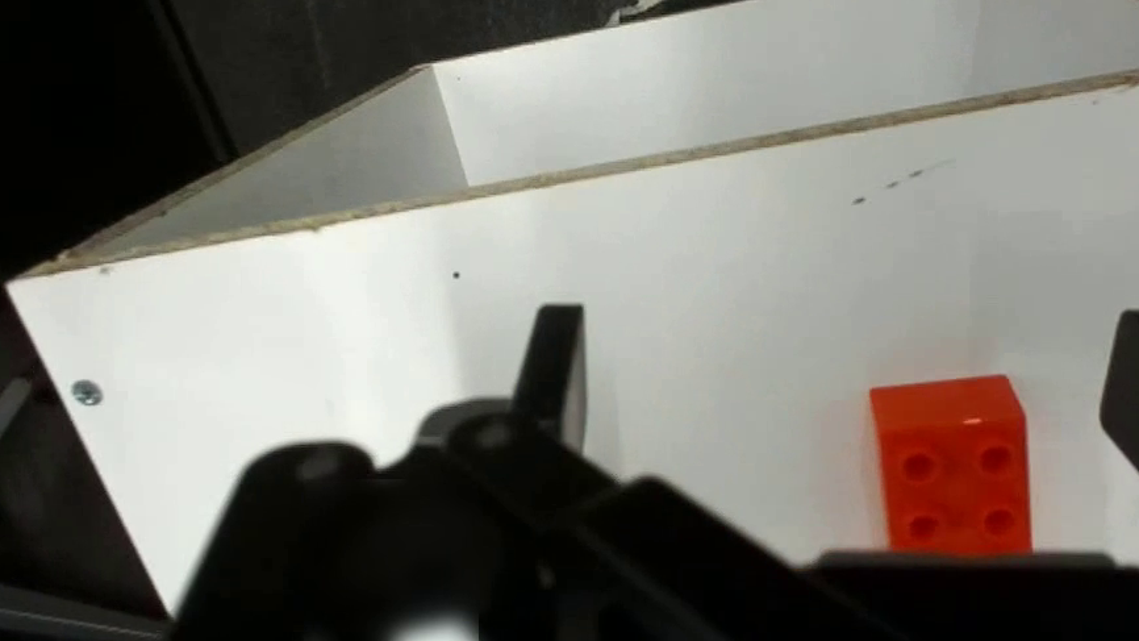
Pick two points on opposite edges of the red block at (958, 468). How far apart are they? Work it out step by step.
Actual size ≈ 3.2 cm
Edge pixels: (880, 477), (1026, 461)
Size in the image = sqrt((1026 - 880)^2 + (477 - 461)^2) = 147 px
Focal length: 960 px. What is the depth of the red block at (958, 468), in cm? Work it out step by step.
Distance from the camera = focal length * actual size / size in the image = 960 * 3.2 / 147 = 20.9 cm
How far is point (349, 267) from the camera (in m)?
0.232
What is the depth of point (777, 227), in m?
0.218
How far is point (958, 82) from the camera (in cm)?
51.2
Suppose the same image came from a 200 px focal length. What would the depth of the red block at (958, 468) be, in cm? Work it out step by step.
Distance from the camera = focal length * actual size / size in the image = 200 * 3.2 / 147 = 4.4 cm
